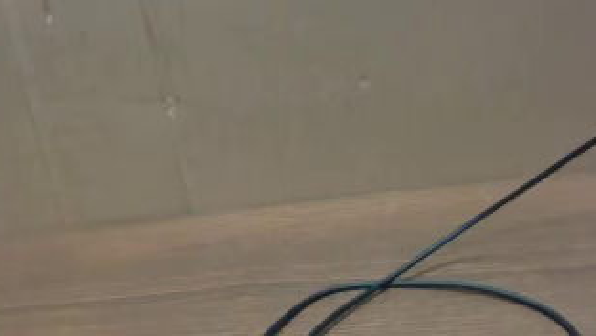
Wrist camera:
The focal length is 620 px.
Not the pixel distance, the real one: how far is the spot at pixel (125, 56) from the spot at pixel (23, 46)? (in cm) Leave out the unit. 10.5
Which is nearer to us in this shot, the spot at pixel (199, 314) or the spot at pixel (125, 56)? spot at pixel (199, 314)
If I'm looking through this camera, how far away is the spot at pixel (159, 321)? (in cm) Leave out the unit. 46.8
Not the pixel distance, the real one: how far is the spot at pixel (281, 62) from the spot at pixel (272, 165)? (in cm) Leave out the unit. 10.4
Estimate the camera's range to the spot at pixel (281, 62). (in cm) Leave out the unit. 60.1
